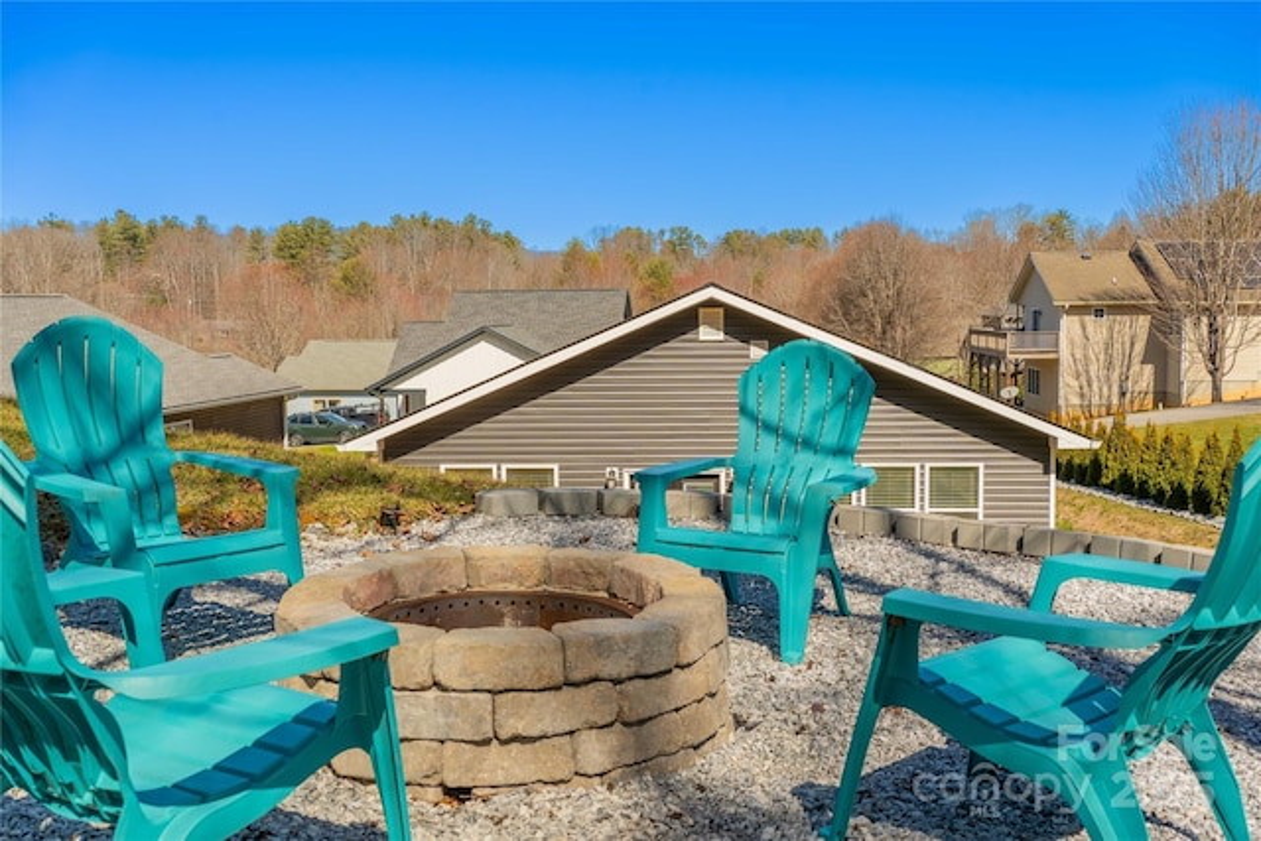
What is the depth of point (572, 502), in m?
6.527
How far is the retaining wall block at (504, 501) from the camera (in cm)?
653.5
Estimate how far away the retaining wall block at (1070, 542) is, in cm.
576.2
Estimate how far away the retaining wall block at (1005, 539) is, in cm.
586.3
